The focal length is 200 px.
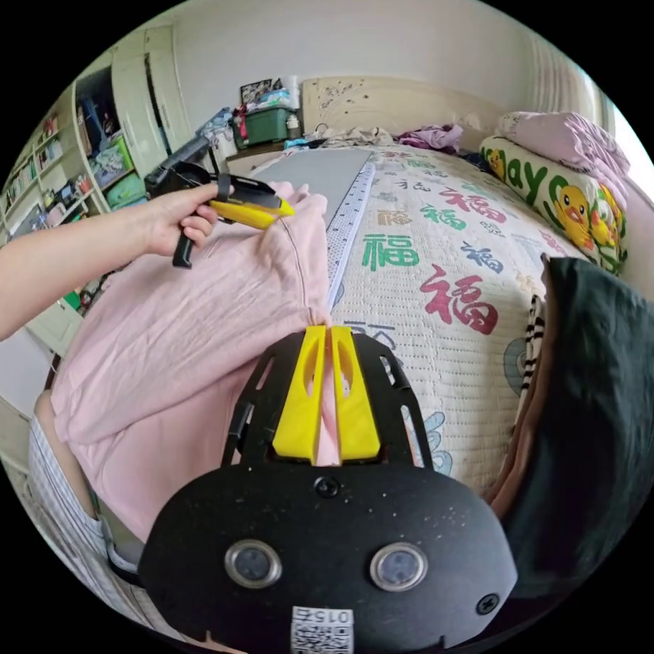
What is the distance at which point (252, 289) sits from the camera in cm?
23.5

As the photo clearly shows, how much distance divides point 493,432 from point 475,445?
0.087 ft

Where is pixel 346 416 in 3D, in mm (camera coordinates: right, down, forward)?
(7, 32, 69)

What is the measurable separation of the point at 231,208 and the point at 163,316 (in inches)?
6.91

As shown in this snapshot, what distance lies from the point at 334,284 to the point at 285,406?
0.692 feet

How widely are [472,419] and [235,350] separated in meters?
0.24

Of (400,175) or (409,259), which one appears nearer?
(409,259)

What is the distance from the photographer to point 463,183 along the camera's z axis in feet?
1.80

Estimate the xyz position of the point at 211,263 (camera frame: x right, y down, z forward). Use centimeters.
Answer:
(-17.7, -9.8, 27.5)

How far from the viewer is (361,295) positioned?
25.4 centimetres

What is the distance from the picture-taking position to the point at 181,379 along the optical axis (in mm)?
171

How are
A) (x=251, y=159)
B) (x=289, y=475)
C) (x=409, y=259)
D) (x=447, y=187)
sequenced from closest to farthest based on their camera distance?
(x=289, y=475) < (x=409, y=259) < (x=447, y=187) < (x=251, y=159)

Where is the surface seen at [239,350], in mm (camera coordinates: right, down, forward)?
(-82, 21, 179)

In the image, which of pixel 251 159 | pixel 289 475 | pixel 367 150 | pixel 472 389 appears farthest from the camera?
pixel 251 159

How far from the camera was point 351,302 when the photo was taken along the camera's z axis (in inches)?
9.75

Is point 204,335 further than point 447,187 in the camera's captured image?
No

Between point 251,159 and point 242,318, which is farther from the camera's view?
point 251,159

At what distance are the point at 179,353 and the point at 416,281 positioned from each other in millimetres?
310

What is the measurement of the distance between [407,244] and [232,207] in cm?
27.6

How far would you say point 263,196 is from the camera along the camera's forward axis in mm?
250

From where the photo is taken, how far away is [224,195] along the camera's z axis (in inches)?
8.45

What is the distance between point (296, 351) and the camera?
0.10m

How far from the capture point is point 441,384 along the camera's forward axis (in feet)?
0.59
